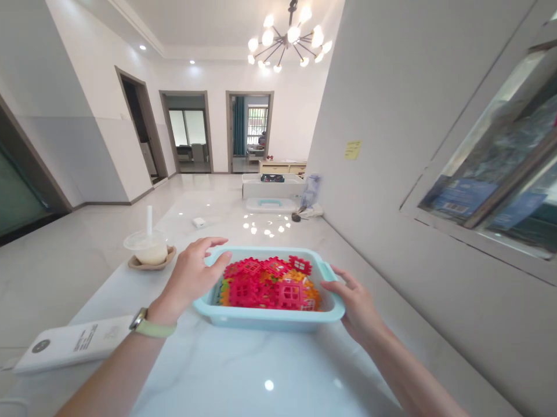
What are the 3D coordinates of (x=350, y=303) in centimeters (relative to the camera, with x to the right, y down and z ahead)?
(10.3, 18.8, 29.7)

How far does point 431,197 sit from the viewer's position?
1.494 ft

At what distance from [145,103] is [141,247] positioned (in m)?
3.728

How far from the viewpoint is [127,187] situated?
207.5 centimetres

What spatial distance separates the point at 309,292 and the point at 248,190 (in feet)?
2.628

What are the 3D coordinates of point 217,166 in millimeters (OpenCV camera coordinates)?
(-1543, -1408, 4311)

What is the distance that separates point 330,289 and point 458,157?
15.64 inches

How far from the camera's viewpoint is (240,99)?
557.8 cm

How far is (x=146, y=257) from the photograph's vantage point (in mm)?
409

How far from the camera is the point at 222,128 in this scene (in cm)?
347.3

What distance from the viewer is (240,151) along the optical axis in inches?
287.56

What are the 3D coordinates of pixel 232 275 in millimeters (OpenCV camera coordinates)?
(-101, 192, 379)

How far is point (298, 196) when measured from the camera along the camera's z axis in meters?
1.054

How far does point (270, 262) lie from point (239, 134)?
751.8 centimetres

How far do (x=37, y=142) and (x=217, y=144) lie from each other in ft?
9.688

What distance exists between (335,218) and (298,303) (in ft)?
1.713

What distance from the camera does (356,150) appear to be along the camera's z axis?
65.3 centimetres

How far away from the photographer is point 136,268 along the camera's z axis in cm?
40.7
